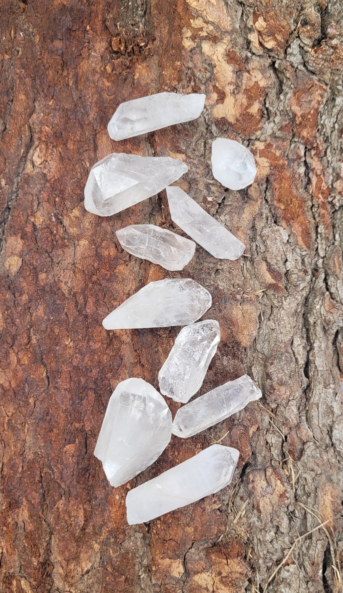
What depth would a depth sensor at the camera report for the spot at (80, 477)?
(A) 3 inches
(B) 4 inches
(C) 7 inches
C
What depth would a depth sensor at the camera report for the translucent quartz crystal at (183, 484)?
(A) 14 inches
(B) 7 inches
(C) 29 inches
B
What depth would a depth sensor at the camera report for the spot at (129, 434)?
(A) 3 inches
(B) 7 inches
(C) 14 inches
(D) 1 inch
B
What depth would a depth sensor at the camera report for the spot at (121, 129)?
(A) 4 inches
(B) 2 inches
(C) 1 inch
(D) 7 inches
D
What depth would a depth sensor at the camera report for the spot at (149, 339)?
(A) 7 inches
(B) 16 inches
A
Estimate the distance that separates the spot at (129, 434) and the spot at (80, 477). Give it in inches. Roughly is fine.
1 inch
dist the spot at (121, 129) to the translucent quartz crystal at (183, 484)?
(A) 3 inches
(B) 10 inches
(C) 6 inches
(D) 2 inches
C
